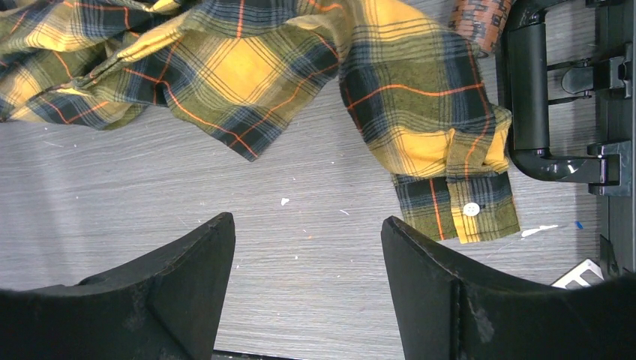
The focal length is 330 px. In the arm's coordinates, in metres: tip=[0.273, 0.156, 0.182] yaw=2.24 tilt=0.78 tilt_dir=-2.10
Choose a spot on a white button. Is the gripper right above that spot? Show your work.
White button: at (471, 208)
Going straight down, the gripper lands at: (371, 175)
Gap right in the image ≈ 0.087 m
Gap up in the image ≈ -0.023 m
Image right, in the arm's axes = (cos(yaw), sin(yaw)) = (cos(2.24), sin(2.24)) = (-0.620, 0.784)
Image up, in the arm's axes = (-sin(yaw), cos(yaw)) = (-0.784, -0.620)
Move = gap right × image right + gap up × image up = 0.087 × (-0.620, 0.784) + (-0.023) × (-0.784, -0.620) = (-0.036, 0.082) m
New position = tip + move = (0.273, 0.156) + (-0.036, 0.082) = (0.237, 0.238) m
Length of the move = √((-0.036)² + 0.082²) = 0.090 m
Lined up (within 0.02 m)? 0.090 ≥ 0.02, so no
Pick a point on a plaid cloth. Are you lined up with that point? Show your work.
Plaid cloth: at (228, 60)
Going straight down, the gripper lands at: (371, 175)
Gap right in the image ≈ -0.105 m
Gap up in the image ≈ 0.098 m
Image right, in the arm's axes = (cos(yaw), sin(yaw)) = (cos(2.24), sin(2.24)) = (-0.620, 0.784)
Image up, in the arm's axes = (-sin(yaw), cos(yaw)) = (-0.784, -0.620)
Move = gap right × image right + gap up × image up = -0.105 × (-0.620, 0.784) + 0.098 × (-0.784, -0.620) = (-0.012, -0.143) m
New position = tip + move = (0.273, 0.156) + (-0.012, -0.143) = (0.261, 0.013) m
Length of the move = √((-0.012)² + (-0.143)²) = 0.144 m
Lined up (within 0.02 m)? 0.144 ≥ 0.02, so no
